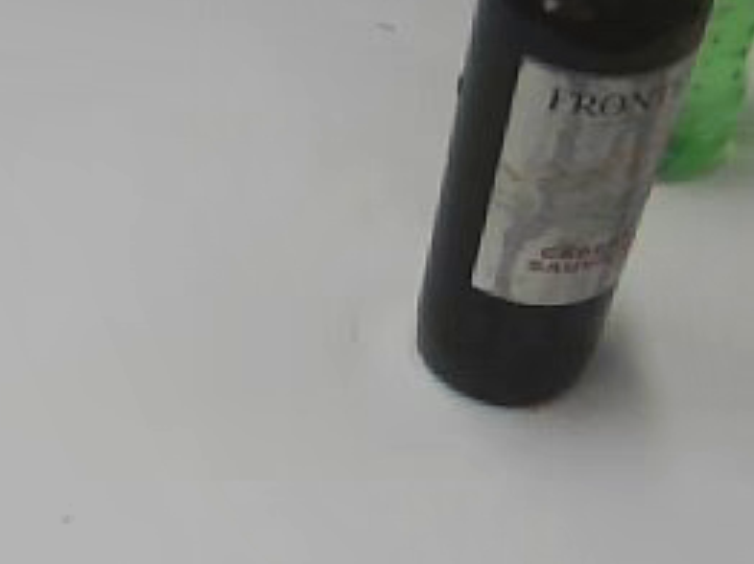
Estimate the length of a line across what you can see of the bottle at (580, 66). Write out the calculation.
Actual size: about 5.5 cm
Opposite edges: (473, 40), (680, 92)
Apparent size = sqrt((680 - 473)^2 + (92 - 40)^2) = 213 px
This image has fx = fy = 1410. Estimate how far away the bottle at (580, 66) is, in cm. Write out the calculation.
Distance from the camera = focal length * actual size / apparent size = 1410 * 5.5 / 213 = 36.4 cm
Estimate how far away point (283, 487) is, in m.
0.428
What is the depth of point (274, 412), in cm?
44.8
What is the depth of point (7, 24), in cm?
59.3
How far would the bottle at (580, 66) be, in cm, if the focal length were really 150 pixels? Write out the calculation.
Distance from the camera = focal length * actual size / apparent size = 150 * 5.5 / 213 = 3.9 cm
